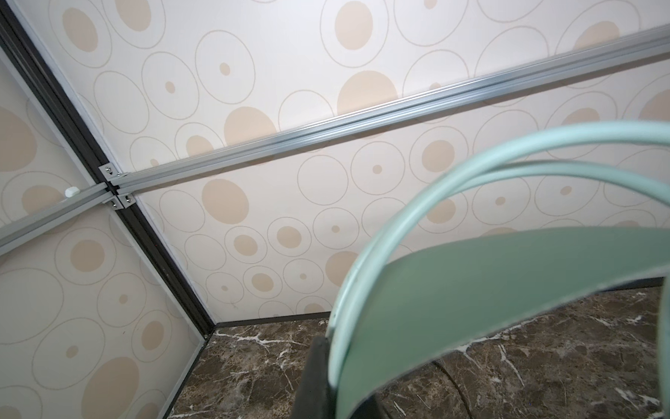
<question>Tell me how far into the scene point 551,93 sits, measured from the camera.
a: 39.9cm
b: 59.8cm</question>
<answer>a: 39.9cm</answer>
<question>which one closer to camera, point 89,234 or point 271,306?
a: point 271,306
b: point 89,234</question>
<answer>b: point 89,234</answer>
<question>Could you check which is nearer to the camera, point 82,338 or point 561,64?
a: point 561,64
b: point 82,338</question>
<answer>a: point 561,64</answer>
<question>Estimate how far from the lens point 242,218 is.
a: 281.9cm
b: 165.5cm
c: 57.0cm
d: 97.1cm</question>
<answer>c: 57.0cm</answer>
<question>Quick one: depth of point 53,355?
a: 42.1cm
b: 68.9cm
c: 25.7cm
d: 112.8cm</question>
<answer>a: 42.1cm</answer>
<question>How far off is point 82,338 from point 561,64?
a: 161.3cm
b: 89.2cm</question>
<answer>b: 89.2cm</answer>
